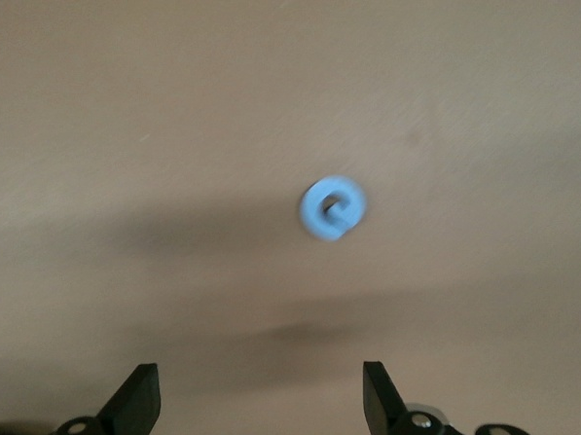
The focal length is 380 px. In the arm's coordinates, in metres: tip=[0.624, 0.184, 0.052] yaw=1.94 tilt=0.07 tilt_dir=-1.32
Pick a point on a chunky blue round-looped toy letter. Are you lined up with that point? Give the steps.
Chunky blue round-looped toy letter: pixel (334, 203)
Where the gripper would land: (272, 326)
Offset right in the image ≈ 0.036 m
Offset up in the image ≈ 0.071 m
Image right, in the arm's axes = (cos(yaw), sin(yaw)) = (cos(1.94), sin(1.94)) = (-0.361, 0.933)
Image up, in the arm's axes = (-sin(yaw), cos(yaw)) = (-0.933, -0.361)
Move = offset right × image right + offset up × image up = 0.036 × (-0.361, 0.933) + 0.071 × (-0.933, -0.361) = (-0.079, 0.008) m
New position = tip + move = (0.624, 0.184) + (-0.079, 0.008) = (0.545, 0.192) m
Distance to move = √((-0.079)² + 0.008²) = 0.079 m
Lined up (within 0.02 m)? 0.079 ≥ 0.02, so no
